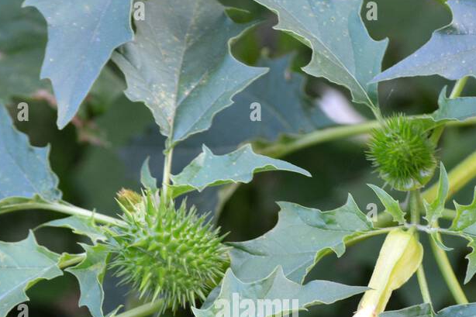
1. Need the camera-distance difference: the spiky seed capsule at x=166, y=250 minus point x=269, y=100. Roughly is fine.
-15 cm
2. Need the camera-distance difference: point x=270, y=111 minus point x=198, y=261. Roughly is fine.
14 cm
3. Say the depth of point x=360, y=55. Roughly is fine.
51 cm
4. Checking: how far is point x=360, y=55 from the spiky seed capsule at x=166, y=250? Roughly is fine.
10 cm
